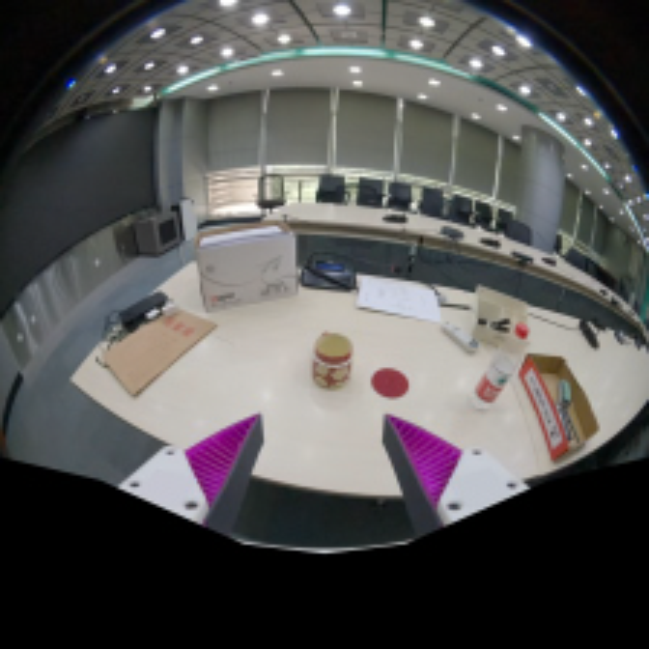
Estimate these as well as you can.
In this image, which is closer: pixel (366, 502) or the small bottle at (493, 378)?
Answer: I'd say the small bottle at (493, 378).
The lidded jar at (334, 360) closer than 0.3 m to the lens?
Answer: no
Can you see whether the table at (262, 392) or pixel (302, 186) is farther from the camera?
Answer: Pixel (302, 186), it's more distant.
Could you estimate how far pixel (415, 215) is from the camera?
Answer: Roughly 2.34 m from the viewpoint.
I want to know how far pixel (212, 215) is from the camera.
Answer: Depth: 4.72 m.
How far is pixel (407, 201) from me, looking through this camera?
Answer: That's 4.35 m.
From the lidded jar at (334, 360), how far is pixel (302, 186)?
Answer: Close to 4.94 m.
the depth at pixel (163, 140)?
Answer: Maybe 2.58 m.
